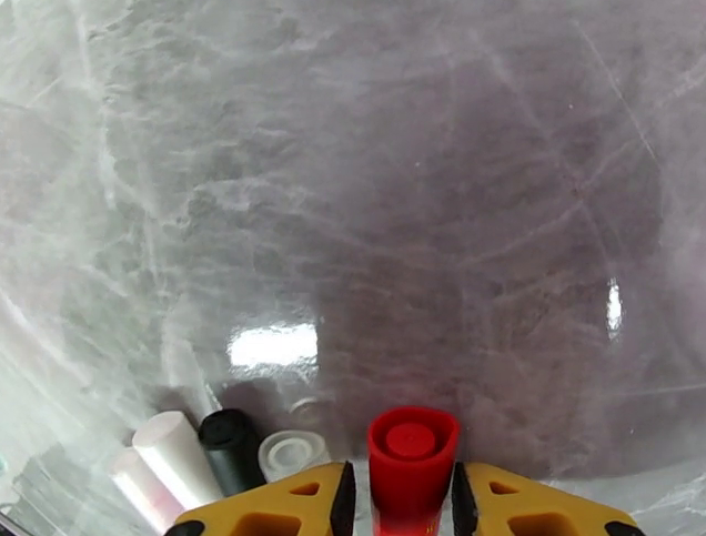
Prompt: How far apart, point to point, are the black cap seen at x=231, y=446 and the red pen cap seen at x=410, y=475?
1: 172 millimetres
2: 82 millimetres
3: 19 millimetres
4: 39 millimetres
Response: 4

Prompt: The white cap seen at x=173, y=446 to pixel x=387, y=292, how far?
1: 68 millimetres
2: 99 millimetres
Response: 1

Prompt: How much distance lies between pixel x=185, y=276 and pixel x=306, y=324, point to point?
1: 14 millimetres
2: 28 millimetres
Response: 2

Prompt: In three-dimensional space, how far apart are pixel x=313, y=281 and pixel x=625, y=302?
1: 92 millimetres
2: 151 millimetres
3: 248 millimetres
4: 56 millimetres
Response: 4

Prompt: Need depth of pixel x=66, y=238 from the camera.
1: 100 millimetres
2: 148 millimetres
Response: 1

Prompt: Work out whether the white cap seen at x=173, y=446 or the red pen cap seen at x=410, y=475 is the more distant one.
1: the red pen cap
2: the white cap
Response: 2

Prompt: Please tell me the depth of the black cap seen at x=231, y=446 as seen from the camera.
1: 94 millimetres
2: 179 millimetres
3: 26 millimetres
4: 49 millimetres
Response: 1

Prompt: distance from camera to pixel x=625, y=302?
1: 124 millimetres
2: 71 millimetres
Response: 2

